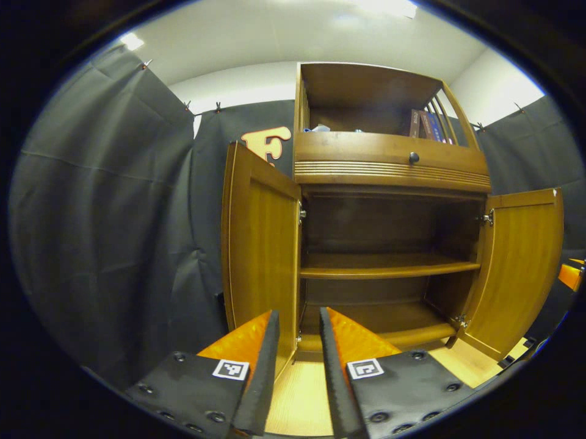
Question: Determine whether the surface at (x=236, y=127) or the wooden shoe cabinet at (x=392, y=164) is closer to the camera. Answer in a sentence.
Answer: Between the wooden shoe cabinet at (x=392, y=164) and the surface at (x=236, y=127), the nearer to the camera turns out to be the wooden shoe cabinet at (x=392, y=164).

Question: Which one is closer up, the surface at (x=331, y=355) or the surface at (x=393, y=243)? Answer in a sentence.
Answer: From the camera's viewpoint, the closer of the surface at (x=331, y=355) and the surface at (x=393, y=243) is the surface at (x=331, y=355).

Question: how far the surface at (x=393, y=243) from the wooden shoe cabinet at (x=392, y=164)
In centimetres, please. Answer in a sentence.
Answer: The straight-line distance between the surface at (x=393, y=243) and the wooden shoe cabinet at (x=392, y=164) is 45.0 centimetres.

Question: Which one is closer up, the surface at (x=235, y=168) or the surface at (x=284, y=207)? Answer in a sentence.
Answer: Measured from the camera, the closer of the surface at (x=235, y=168) and the surface at (x=284, y=207) is the surface at (x=235, y=168).

Question: What's the as-the-crow-flies distance from the surface at (x=331, y=355) to the surface at (x=293, y=197) in centimetres? Answer in a sentence.
Answer: Measured in 3D, the distance from the surface at (x=331, y=355) to the surface at (x=293, y=197) is 34.6 centimetres.

Question: Is the surface at (x=342, y=170) more than 26 centimetres from where the picture was taken?
Answer: yep

Question: camera to the surface at (x=293, y=197) distance pls
In centimetres, please. Answer in a sentence.
Answer: The range from the camera to the surface at (x=293, y=197) is 39.3 centimetres.

